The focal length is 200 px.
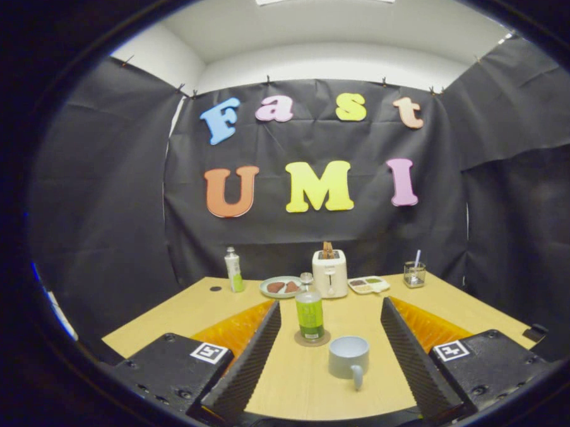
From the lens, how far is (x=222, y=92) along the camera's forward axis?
1.134 meters

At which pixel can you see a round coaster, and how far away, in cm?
[310, 343], 39.6 cm

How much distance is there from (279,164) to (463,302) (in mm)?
1082

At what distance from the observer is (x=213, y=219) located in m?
1.058

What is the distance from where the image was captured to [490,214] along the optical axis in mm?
638

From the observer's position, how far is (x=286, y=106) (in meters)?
1.079

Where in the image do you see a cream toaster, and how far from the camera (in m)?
(330,274), 0.664 m

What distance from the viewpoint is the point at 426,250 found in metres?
0.900

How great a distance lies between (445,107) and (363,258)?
1.318m

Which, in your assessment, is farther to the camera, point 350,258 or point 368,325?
point 350,258

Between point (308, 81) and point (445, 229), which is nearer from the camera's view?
point (445, 229)

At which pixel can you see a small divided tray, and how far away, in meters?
(368, 284), 0.713 meters

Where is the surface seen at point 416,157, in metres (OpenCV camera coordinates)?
(0.718, -0.382, 0.935)

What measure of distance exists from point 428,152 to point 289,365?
130.2cm

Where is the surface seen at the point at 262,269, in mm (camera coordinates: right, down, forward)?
(-123, 324, 1006)

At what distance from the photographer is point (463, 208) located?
84.6cm

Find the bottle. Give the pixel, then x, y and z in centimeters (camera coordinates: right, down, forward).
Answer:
(308, 305), at (4.2, 23.3, 40.6)

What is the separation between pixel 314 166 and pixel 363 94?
0.690 metres

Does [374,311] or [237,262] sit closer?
[374,311]

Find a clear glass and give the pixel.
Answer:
(414,274)

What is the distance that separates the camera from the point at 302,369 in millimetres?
292

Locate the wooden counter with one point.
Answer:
(300, 382)

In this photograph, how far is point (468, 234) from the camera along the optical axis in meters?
0.817
